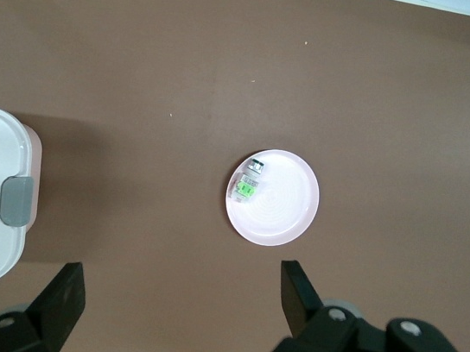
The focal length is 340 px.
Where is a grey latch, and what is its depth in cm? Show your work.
Location: (16, 201)
Edge pixels: (13, 226), (18, 176)
Apparent size = sqrt((18 - 13)**2 + (226 - 176)**2) = 50 px
Physical size ~ 6.6 cm
Distance from the camera = focal length * physical size / apparent size = 340 * 6.6 / 50 = 44.9 cm
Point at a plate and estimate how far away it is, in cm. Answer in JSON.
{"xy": [289, 210], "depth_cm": 65.7}
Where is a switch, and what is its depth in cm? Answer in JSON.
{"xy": [249, 185], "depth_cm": 61.2}
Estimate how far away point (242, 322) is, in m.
0.66
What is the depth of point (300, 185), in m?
0.66
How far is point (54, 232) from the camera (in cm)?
59.4
